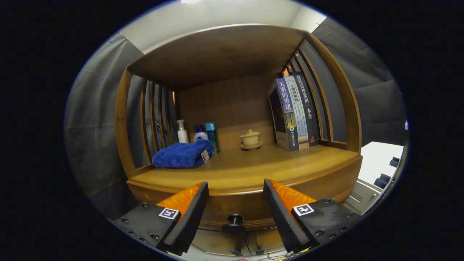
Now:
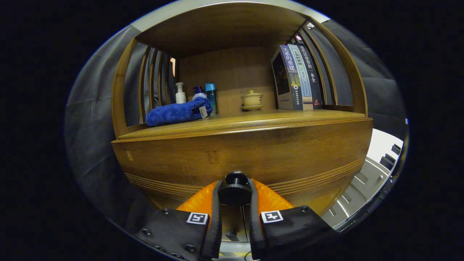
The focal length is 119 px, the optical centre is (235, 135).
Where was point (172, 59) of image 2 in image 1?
[171, 92]
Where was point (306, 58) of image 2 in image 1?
[303, 90]
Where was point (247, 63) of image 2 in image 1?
[244, 97]
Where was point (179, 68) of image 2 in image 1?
[179, 101]
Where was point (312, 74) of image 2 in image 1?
[309, 110]
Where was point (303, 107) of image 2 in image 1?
[299, 147]
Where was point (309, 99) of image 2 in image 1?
[305, 138]
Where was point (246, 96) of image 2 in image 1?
[245, 137]
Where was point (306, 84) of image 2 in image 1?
[302, 123]
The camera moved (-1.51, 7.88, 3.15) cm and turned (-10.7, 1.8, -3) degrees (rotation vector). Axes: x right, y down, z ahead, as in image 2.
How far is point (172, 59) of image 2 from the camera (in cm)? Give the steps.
Same point in image 1: (171, 92)
Lens distortion: too large to triangulate
Depth by eye ≈ 40.6 cm
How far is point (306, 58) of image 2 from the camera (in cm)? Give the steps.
Same point in image 1: (303, 90)
Lens distortion: too large to triangulate
Depth by eye ≈ 23.5 cm
